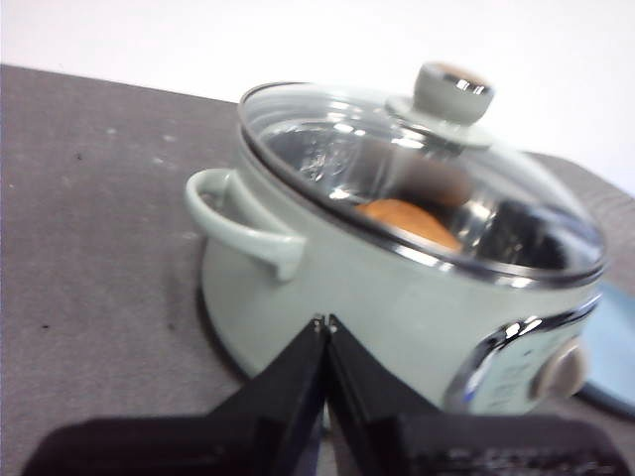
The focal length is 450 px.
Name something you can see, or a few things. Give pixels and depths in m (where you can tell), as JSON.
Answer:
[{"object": "side handle", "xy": [243, 221], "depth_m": 0.225}, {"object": "tan-orange potato", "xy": [409, 223]}, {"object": "glass lid", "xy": [422, 174]}]

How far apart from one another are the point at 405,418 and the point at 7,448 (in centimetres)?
23.2

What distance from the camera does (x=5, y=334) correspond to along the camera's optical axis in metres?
0.26

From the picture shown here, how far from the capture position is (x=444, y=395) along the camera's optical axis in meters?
0.22

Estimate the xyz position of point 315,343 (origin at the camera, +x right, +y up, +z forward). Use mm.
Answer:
(-2, -25, 109)

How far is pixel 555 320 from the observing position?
22.5 cm

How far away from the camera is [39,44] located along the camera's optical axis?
0.63 m

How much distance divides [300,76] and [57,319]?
24.64 inches

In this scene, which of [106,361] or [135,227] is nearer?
[106,361]

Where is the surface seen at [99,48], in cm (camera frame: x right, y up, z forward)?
(-32.7, 27.7, 65.8)

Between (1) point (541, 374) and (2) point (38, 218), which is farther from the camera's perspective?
(2) point (38, 218)

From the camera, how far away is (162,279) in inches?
13.18

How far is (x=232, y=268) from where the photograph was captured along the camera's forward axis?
0.25m

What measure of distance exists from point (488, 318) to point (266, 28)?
26.06 inches

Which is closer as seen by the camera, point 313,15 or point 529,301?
point 529,301

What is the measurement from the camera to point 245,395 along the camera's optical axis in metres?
0.09

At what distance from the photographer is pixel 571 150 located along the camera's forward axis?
1093 mm

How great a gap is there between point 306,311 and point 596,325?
0.36 meters
